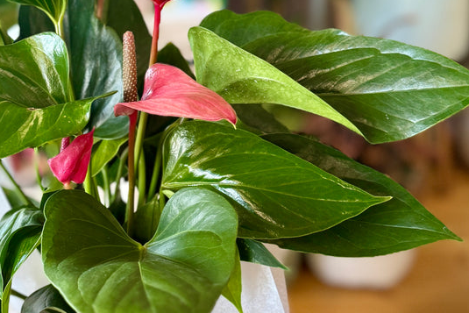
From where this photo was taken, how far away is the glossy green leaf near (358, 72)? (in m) 1.046 metres or so.
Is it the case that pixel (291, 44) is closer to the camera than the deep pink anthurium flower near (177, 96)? no
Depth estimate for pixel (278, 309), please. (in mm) I'd say 1092 millimetres.
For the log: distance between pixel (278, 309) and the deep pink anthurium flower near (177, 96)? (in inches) I'd say 10.4 inches.
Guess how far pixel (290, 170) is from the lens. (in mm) It's roughly 969 millimetres from the lens.
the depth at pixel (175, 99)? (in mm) About 920 millimetres from the camera.
